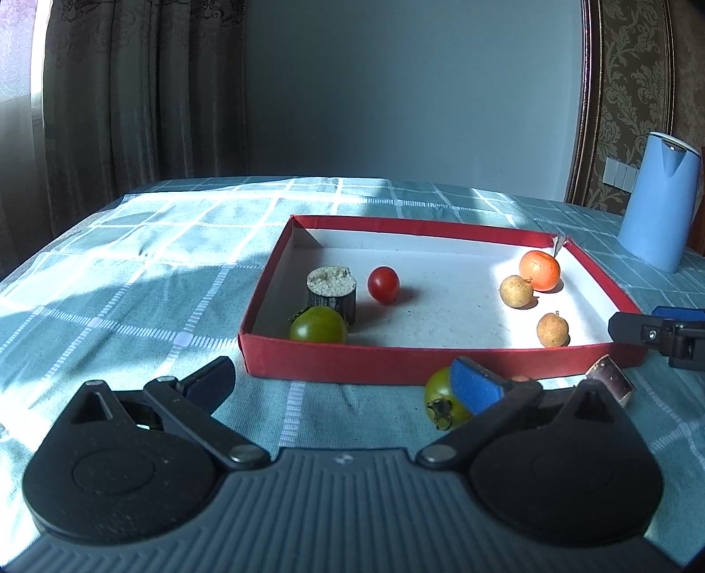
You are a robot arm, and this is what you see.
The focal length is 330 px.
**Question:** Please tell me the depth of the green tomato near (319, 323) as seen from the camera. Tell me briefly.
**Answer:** I'd estimate 189 millimetres.

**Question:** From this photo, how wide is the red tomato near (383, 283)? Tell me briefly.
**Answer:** That'd be about 25 millimetres.

